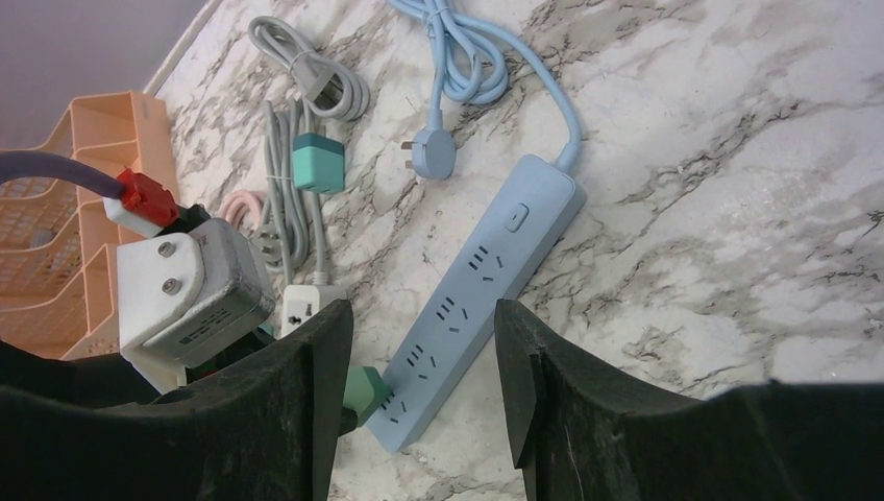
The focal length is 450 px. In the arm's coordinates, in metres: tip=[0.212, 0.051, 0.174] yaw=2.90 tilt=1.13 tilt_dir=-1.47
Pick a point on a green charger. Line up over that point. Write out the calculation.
Green charger: at (317, 151)
Spot straight below the gripper: (584, 312)
Error right in the picture ≈ -0.211 m
Error up in the picture ≈ 0.141 m
Picture right, in the arm's axes = (cos(yaw), sin(yaw)) = (cos(2.90), sin(2.90)) = (-0.971, 0.239)
Picture up, in the arm's axes = (-sin(yaw), cos(yaw)) = (-0.239, -0.971)
Move = error right × picture right + error up × picture up = -0.211 × (-0.971, 0.239) + 0.141 × (-0.239, -0.971) = (0.171, -0.187) m
New position = tip + move = (0.212, 0.051) + (0.171, -0.187) = (0.383, -0.136) m
Distance to move = √(0.171² + (-0.187)²) = 0.253 m
Already lined up (within 0.02 m)? 0.253 ≥ 0.02, so no
